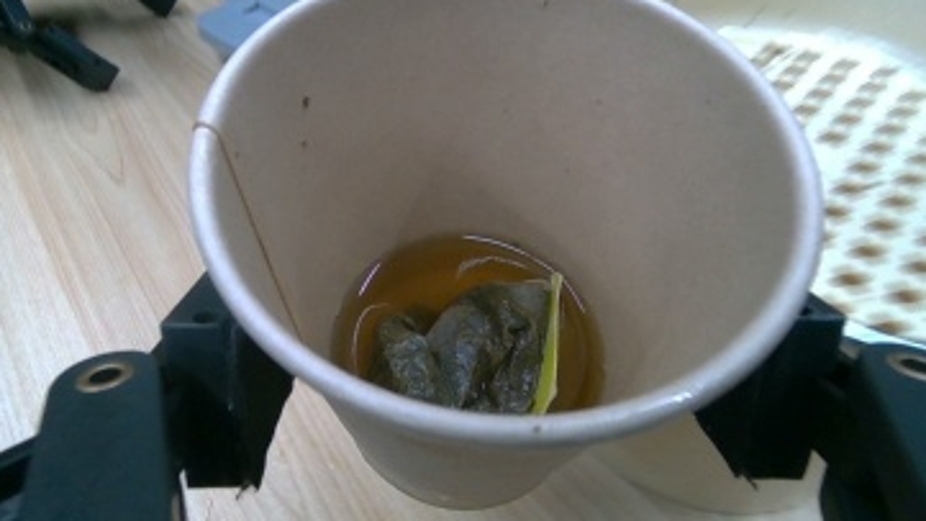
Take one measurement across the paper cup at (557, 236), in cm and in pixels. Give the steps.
True span ≈ 6.7 cm
Endpoints: (198, 236), (819, 236)
Span in the image = 819 − 198 = 621 px
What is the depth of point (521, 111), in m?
0.107
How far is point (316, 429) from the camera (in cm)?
20.6
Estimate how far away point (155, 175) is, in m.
0.290
